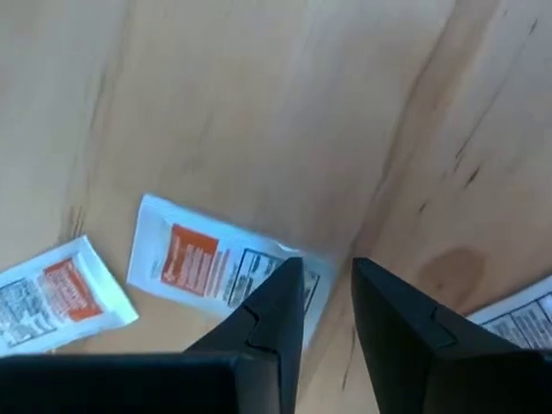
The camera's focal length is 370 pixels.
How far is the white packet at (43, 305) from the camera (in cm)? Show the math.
Physical size: about 3.5 cm
Opposite edges: (25, 262), (61, 345)
Apparent size = sqrt((61 - 25)^2 + (345 - 262)^2) = 90 px
Depth = focal length * physical size / apparent size = 370 * 3.5 / 90 = 14.4 cm
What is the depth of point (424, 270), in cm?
11.8
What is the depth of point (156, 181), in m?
0.122
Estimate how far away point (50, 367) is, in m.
0.035
